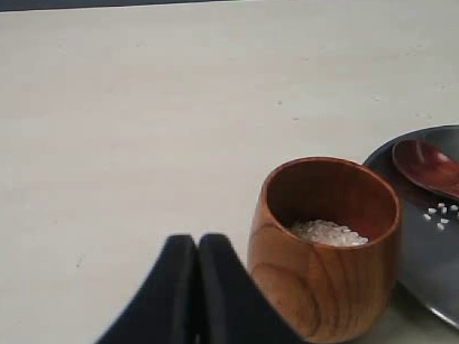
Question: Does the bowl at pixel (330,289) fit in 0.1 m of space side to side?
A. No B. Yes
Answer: B. Yes

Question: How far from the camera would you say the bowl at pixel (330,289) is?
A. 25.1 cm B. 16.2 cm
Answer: A. 25.1 cm

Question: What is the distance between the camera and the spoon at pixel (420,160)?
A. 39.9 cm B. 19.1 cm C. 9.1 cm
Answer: A. 39.9 cm

